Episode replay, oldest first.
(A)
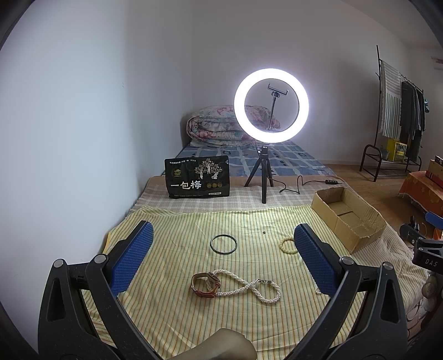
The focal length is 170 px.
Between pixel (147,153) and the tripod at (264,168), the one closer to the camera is the tripod at (264,168).
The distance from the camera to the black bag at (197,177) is 61.6 centimeters.
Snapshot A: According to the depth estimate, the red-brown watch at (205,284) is 30.8 centimeters from the camera.
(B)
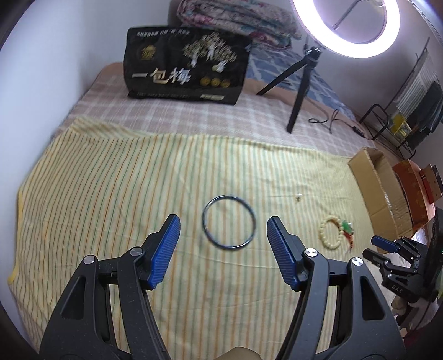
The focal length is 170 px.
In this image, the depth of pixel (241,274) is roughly 17.3 centimeters.
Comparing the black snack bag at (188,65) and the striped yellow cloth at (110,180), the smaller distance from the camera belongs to the striped yellow cloth.
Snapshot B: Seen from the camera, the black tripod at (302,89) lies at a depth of 30.1 centimeters.
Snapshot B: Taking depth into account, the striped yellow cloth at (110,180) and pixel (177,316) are 18.4 centimeters apart.
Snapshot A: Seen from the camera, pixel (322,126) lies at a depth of 170.4 centimeters.
